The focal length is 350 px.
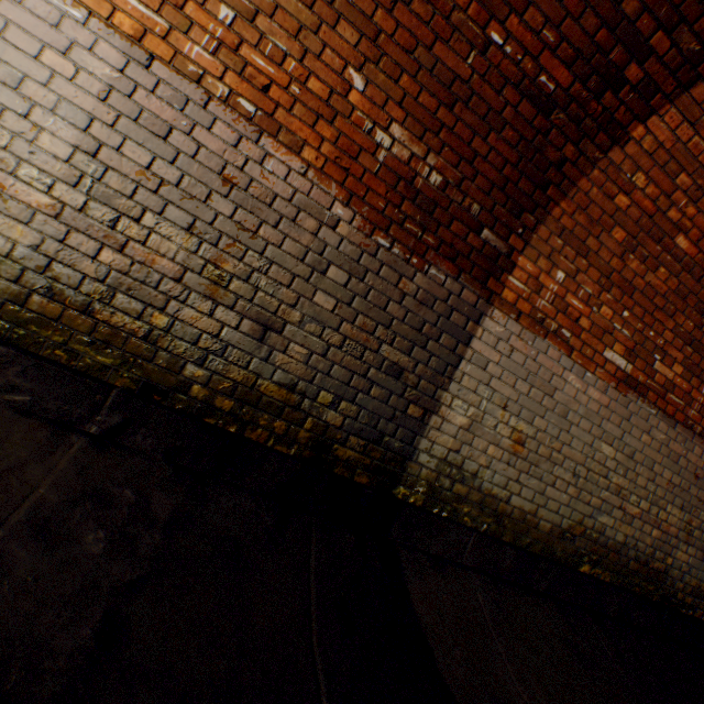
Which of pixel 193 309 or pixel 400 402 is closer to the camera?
pixel 193 309

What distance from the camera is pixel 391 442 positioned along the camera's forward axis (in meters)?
2.44

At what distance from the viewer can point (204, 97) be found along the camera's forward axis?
6.41 feet

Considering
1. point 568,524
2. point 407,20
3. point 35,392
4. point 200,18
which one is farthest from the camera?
point 568,524

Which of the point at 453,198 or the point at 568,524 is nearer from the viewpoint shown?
the point at 453,198

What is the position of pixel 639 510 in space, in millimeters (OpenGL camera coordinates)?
(2713, -1499, -3320)

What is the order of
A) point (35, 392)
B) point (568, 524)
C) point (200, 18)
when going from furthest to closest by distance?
point (568, 524) > point (200, 18) > point (35, 392)

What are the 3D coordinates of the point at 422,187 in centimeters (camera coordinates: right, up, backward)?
(48, 112, -240)

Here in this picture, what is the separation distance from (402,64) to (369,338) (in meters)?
1.74

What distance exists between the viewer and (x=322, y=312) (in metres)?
2.24

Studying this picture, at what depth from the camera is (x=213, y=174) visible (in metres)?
1.99

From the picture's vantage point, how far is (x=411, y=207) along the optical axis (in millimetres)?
2385

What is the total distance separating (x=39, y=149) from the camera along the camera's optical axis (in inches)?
68.4

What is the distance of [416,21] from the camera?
2.17 m

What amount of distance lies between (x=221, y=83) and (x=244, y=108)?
0.17m

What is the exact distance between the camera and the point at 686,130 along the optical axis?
2574 mm

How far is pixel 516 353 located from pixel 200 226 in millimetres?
2385

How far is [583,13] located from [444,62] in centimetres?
90

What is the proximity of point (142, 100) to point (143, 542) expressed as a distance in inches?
85.6

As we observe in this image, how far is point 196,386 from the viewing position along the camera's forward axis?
2018mm

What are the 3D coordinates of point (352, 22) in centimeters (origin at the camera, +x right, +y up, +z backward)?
(0, 198, -211)

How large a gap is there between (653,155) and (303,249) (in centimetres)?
276

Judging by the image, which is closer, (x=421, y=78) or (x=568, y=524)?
(x=421, y=78)
